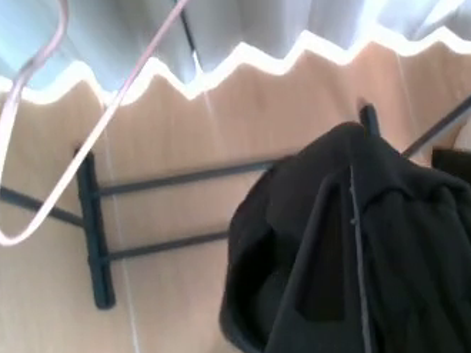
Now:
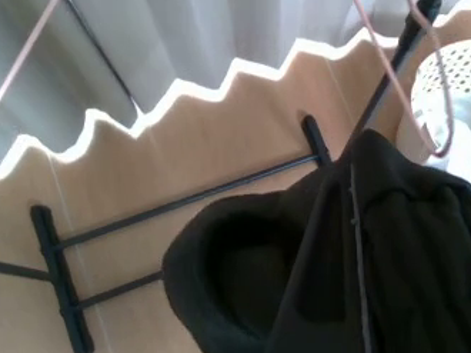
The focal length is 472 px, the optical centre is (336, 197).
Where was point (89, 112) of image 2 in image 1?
[149, 60]
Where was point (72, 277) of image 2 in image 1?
[104, 228]
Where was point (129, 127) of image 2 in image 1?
[186, 84]
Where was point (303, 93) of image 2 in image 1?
[367, 82]
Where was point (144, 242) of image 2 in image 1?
[184, 204]
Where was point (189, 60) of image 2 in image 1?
[261, 23]
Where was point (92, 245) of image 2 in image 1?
[130, 198]
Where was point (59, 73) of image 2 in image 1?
[131, 17]
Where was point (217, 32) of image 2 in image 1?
[298, 3]
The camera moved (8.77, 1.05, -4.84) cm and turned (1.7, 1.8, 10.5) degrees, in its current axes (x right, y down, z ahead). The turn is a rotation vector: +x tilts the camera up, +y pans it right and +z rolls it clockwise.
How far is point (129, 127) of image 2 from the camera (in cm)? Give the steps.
Match in image 1: (186, 84)
Lens distortion: small
Without the rotation = (186, 84) rotated by (-1.7, -1.8, -10.5) degrees = (154, 128)
Shift in x = 154 - 129 = 25 px
Pixels from centre = 154 - 336 = -182 px
Depth = (focal length * move right - pixels from centre * move ahead) / shift = (472 * 8.77 - (-182) * (-4.84)) / 25 = (4139.44 - 880.88) / 25 = 3258.56 / 25 = 130.3 cm
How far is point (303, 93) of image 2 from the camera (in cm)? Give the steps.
Match in image 1: (367, 82)
Lens distortion: small
Without the rotation = (367, 82) rotated by (-1.7, -1.8, -10.5) degrees = (332, 94)
Shift in x = 332 - 303 = 29 px
Pixels from centre = 332 - 336 = -4 px
Depth = (focal length * move right - pixels from centre * move ahead) / shift = (472 * 8.77 - (-4) * (-4.84)) / 29 = (4139.44 - 19.36) / 29 = 4120.08 / 29 = 142.1 cm
